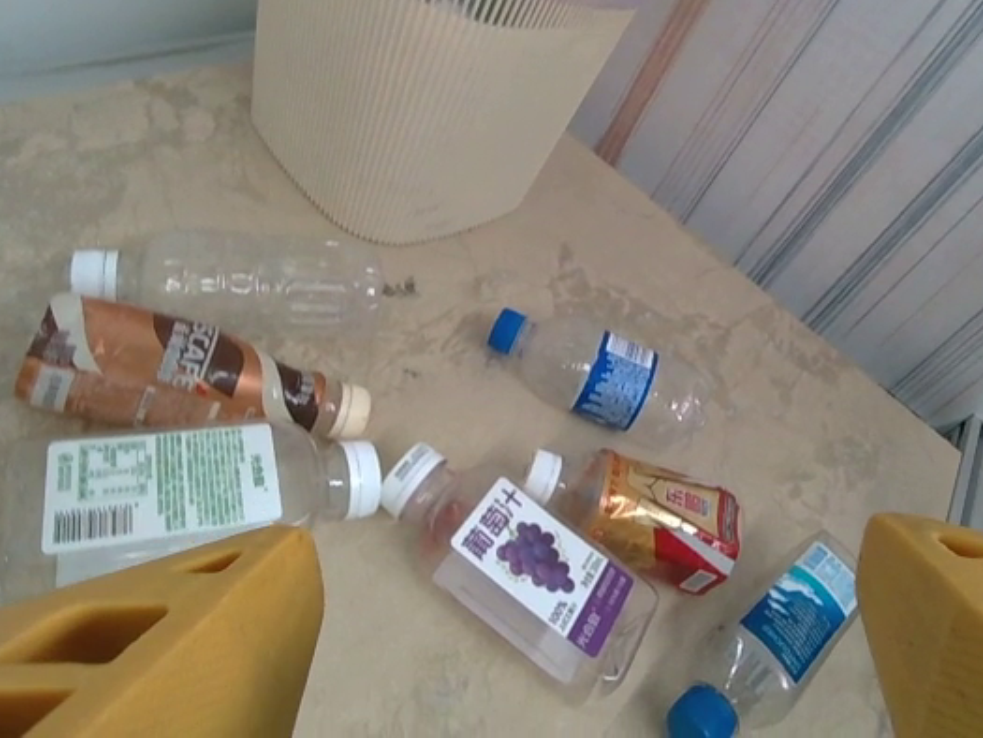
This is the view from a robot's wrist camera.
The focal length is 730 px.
Operator: I'm trying to figure out which is closer to the gripper's fingertips, the grape bottle near (549, 589) or the blue cap near (506, 326). Which is it?
[a] the grape bottle
[b] the blue cap
Robot: a
Operator: Considering only the image's vertical axis, to reach the blue-capped bottle near (577, 364), which way does the grape bottle near (549, 589) need to move?
[a] up
[b] down
Robot: a
